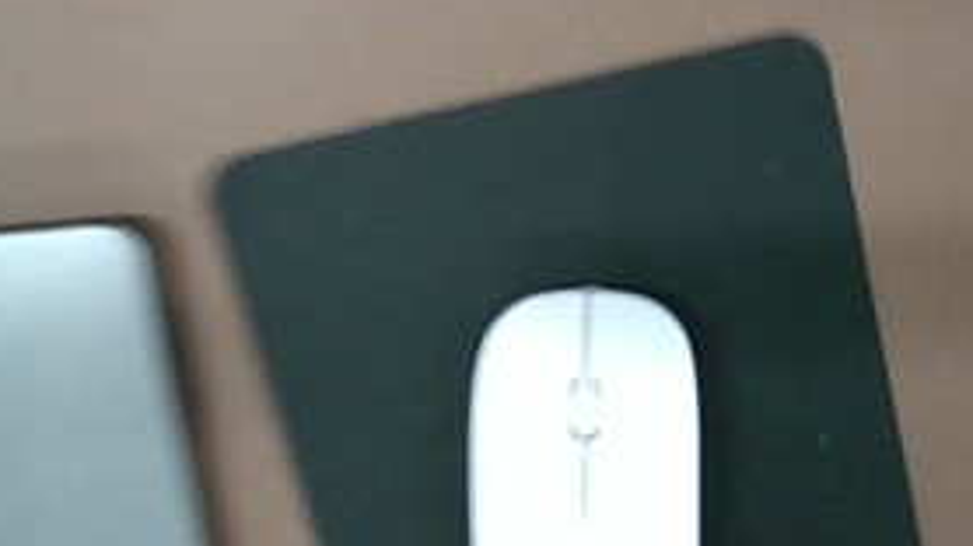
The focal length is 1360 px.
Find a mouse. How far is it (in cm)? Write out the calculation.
Pixel: (586, 537)
Edges: (470, 491), (698, 491)
Span in pixels = 698 - 470 = 228 px
True span ≈ 5.8 cm
Distance from the camera = focal length · true span / span in pixels = 1360 · 5.8 / 228 = 34.6 cm
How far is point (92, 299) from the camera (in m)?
0.351
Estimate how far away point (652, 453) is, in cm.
34.0
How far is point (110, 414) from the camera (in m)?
0.359
